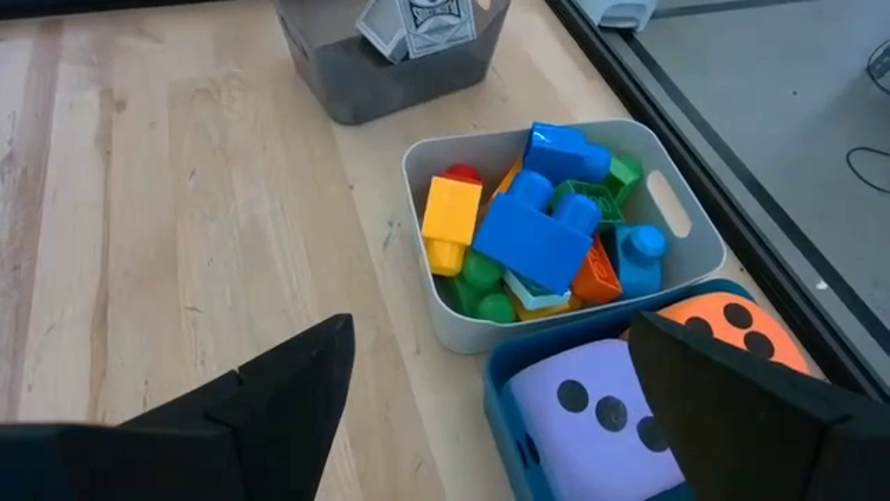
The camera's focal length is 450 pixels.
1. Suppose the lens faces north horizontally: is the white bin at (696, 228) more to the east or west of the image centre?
East.
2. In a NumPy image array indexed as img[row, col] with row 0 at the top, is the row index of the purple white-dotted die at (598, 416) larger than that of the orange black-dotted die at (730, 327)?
Yes.
